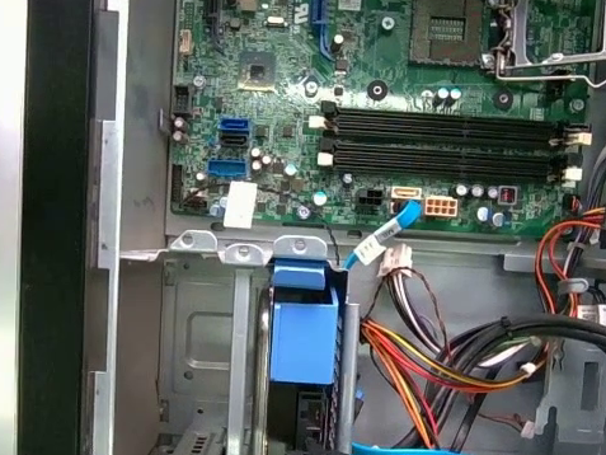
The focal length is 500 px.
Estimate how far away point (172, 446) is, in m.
0.305
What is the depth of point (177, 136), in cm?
28.7
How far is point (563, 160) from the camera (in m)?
0.284
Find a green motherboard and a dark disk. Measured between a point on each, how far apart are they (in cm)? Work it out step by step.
Green motherboard: at (334, 87), depth ≈ 29.7 cm
Dark disk: at (377, 89), depth ≈ 29.6 cm
Gap in the image plane ≈ 2.6 cm
Depth gap = 29.7 - 29.6 = 0.1 cm
Total distance = √(gap in the image plane² + depth gap²) = √(2.6² + 0.1²) = 2.6 cm
